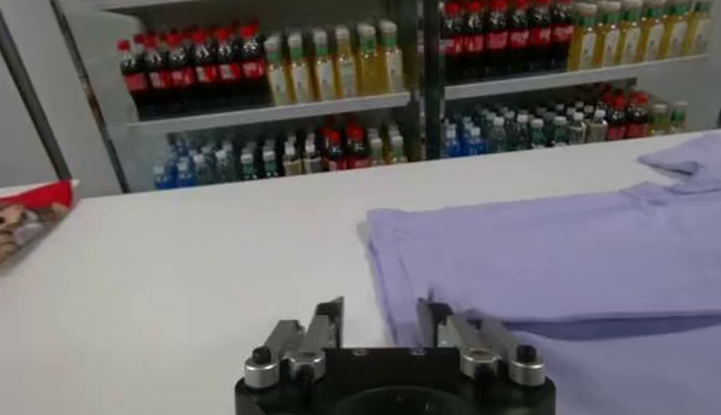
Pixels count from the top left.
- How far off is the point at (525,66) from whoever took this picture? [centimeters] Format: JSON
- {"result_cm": 130.7}
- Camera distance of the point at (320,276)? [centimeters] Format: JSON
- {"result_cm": 34.3}
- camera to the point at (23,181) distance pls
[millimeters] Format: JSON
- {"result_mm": 1906}
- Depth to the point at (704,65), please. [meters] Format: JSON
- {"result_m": 1.312}
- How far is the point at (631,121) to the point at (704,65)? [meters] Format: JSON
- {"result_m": 0.251}
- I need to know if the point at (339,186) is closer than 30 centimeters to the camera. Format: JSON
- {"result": false}
